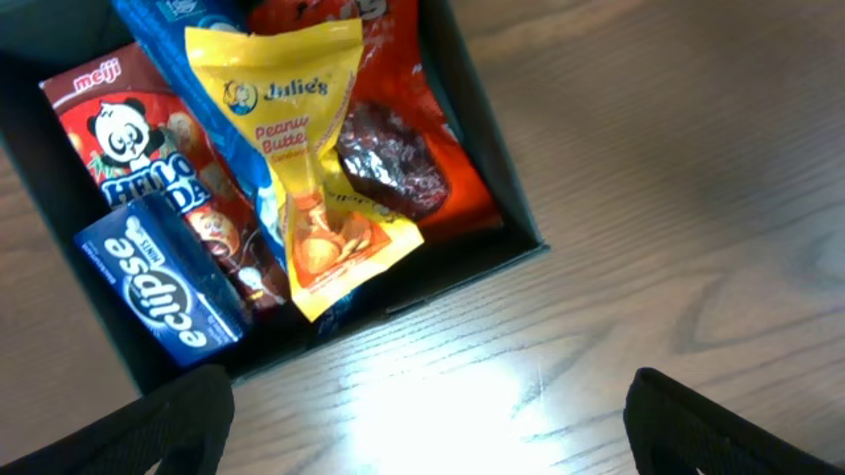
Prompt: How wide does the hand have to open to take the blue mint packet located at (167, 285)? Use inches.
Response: Somewhere near 1.6 inches.

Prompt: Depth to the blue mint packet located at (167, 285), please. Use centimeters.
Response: Roughly 19.0 centimeters from the viewpoint.

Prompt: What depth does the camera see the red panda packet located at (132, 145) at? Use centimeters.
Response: The camera is 19.5 centimeters from the red panda packet located at (132, 145).

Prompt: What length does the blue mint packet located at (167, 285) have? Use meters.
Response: Approximately 0.077 meters.

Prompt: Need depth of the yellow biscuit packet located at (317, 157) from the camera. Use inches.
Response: Roughly 7.0 inches.

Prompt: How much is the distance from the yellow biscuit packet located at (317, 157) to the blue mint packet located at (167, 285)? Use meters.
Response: It's about 0.090 meters.

